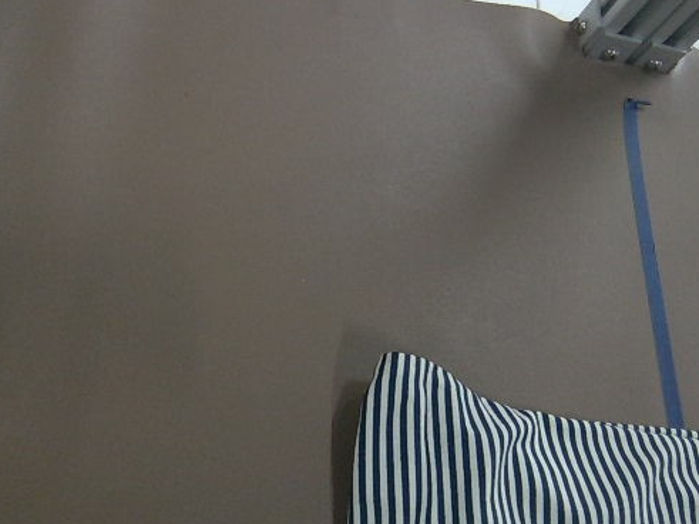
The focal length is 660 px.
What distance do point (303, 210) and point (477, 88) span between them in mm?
144

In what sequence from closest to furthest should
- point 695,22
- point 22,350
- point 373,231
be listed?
point 22,350 → point 373,231 → point 695,22

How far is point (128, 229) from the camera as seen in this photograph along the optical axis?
318 mm

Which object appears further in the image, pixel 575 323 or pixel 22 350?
pixel 575 323

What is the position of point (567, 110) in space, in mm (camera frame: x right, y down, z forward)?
(137, -95, 422)

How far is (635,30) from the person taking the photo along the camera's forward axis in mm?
420

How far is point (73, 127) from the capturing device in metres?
0.330

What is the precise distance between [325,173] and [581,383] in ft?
0.571

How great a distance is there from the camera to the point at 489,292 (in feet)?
1.175

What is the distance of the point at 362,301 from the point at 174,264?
0.095 metres

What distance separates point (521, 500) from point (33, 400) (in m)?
0.224

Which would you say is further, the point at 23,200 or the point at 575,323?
the point at 575,323

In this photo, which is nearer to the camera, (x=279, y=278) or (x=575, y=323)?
(x=279, y=278)

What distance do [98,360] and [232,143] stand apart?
0.133 meters

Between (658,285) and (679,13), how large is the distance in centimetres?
16.5

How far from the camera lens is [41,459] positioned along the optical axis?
0.890 ft

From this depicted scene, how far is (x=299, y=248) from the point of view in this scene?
13.33 inches

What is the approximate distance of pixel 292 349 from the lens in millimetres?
318

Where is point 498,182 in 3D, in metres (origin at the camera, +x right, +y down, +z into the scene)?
(0.086, -0.046, 0.387)

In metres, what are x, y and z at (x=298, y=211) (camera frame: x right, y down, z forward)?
(-0.027, -0.027, 0.346)

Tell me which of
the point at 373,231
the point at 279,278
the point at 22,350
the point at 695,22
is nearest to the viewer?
the point at 22,350

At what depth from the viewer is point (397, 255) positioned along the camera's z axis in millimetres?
352

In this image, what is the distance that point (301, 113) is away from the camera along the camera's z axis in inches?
14.57
